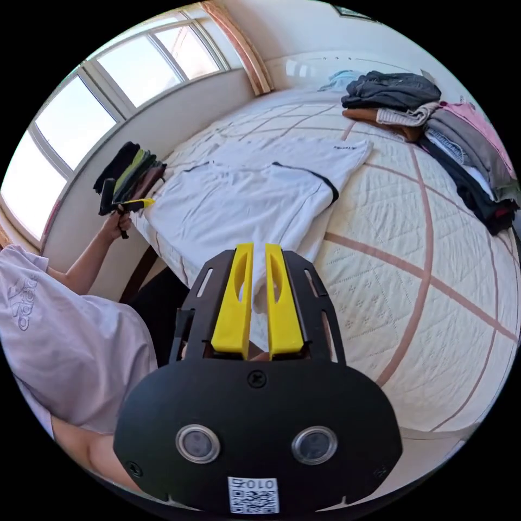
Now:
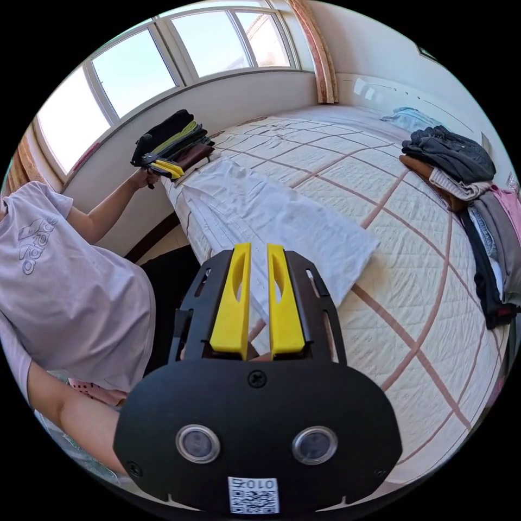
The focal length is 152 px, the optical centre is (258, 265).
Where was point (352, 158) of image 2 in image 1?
[296, 128]
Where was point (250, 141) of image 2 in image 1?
[198, 149]
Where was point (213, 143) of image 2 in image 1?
[165, 165]
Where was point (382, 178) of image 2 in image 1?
[330, 135]
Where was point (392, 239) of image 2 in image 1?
[355, 181]
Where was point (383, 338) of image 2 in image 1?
[385, 277]
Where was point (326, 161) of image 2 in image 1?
[273, 140]
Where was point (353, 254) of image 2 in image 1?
[315, 203]
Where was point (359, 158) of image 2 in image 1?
[302, 127]
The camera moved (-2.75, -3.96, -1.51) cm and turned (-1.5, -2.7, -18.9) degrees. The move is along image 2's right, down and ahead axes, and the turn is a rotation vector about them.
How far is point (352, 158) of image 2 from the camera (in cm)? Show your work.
Same point in image 1: (296, 128)
Lens distortion: too large to triangulate
Estimated depth ≈ 37.0 cm
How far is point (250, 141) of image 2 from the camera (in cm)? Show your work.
Same point in image 1: (198, 149)
Lens distortion: too large to triangulate
Estimated depth ≈ 61.6 cm
